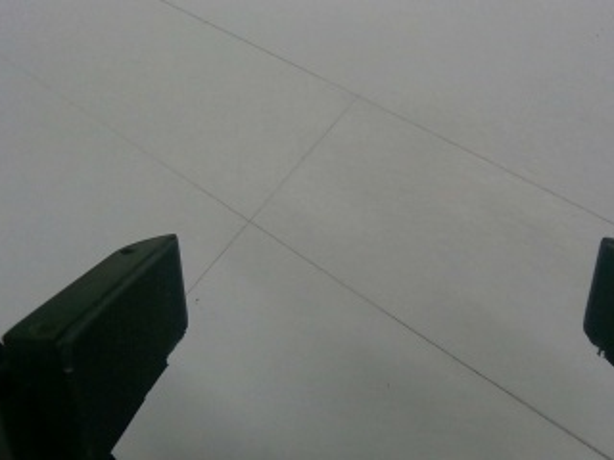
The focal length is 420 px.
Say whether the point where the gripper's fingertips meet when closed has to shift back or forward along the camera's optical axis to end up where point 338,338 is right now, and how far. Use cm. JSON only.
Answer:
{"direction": "forward", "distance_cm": 6.8}

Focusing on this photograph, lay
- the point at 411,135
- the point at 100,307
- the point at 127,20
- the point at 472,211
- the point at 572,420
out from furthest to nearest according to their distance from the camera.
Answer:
1. the point at 127,20
2. the point at 411,135
3. the point at 472,211
4. the point at 572,420
5. the point at 100,307

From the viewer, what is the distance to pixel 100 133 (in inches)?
9.69

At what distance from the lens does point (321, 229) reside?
0.202 m

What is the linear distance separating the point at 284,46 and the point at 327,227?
0.408 feet

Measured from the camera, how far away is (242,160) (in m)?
0.225

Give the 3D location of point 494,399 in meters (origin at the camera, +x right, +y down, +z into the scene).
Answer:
(0.075, 0.068, 0.160)

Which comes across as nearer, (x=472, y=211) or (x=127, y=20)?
(x=472, y=211)

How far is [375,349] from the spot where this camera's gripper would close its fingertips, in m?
0.079

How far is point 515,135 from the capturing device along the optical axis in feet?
0.679

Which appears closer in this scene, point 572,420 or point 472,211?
point 572,420

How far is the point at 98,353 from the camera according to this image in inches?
2.56

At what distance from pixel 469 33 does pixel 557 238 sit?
13.6cm

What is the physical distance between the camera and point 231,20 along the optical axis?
10.68 inches

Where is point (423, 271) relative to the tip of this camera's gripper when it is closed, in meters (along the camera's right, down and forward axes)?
(0.034, 0.012, 0.074)

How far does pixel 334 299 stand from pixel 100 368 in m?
0.129

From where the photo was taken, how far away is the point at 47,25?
29.1cm

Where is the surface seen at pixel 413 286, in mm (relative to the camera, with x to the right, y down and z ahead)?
(48, 25, 183)

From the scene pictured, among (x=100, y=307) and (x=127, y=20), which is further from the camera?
(x=127, y=20)

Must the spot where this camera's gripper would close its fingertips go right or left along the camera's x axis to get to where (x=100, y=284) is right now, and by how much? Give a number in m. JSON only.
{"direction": "left", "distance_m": 0.053}

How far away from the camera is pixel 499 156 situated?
0.667 ft

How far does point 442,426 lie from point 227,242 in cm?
12.5

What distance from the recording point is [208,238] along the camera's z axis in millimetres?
208

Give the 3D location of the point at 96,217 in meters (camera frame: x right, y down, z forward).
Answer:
(-0.107, -0.006, 0.223)

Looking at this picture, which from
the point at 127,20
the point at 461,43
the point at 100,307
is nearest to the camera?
the point at 100,307

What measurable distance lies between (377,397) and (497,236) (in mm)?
91

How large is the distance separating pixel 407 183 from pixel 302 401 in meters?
0.112
